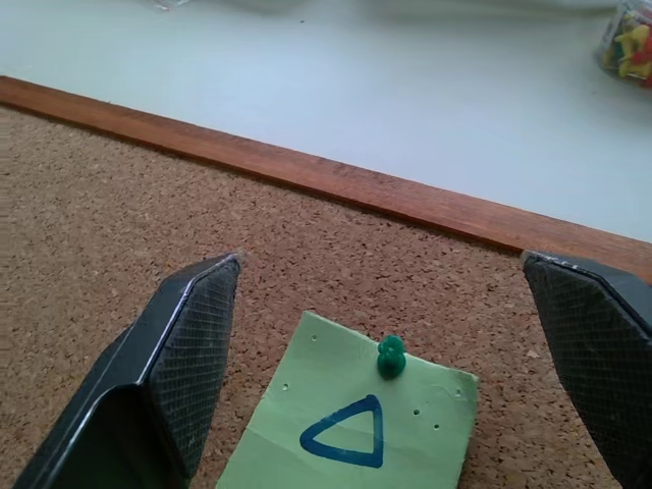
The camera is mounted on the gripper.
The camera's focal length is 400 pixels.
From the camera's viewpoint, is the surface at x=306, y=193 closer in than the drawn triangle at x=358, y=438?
no
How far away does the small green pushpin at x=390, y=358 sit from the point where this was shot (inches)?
It's 4.4 inches away.
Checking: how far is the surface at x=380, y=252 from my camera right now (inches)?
About 5.5 inches.
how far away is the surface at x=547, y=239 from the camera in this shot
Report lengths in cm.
14.1 centimeters or so.
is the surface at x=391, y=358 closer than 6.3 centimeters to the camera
no
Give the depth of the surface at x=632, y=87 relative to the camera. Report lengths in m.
Close to 0.222 meters.
